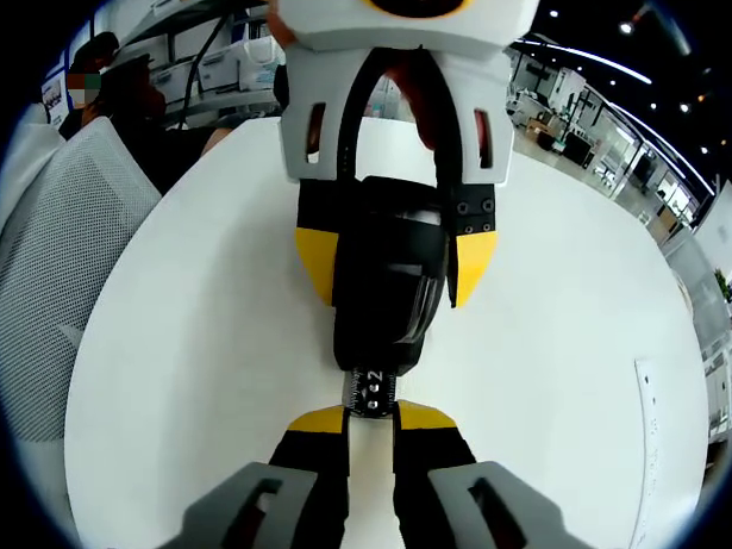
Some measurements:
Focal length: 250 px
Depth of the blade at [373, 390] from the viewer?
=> 11.4 cm.
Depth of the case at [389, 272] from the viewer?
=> 9.6 cm.
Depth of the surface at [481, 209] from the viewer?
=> 10.3 cm.
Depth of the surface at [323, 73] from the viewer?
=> 7.6 cm.
